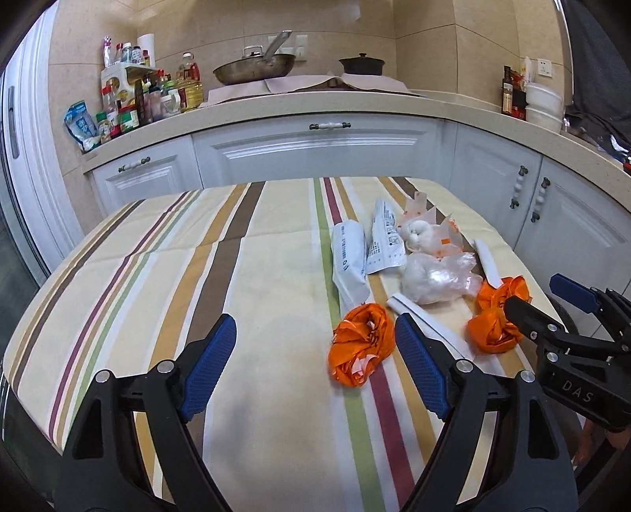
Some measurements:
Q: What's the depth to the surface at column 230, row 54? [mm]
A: 796 mm.
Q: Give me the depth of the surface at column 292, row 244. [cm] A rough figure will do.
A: 28 cm.
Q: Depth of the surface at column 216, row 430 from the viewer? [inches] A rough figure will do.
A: 5 in.
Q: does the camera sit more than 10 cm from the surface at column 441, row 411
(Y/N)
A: N.
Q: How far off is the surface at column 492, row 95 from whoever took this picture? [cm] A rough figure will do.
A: 65 cm.
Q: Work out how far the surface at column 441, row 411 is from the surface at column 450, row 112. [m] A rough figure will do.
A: 0.84 m.
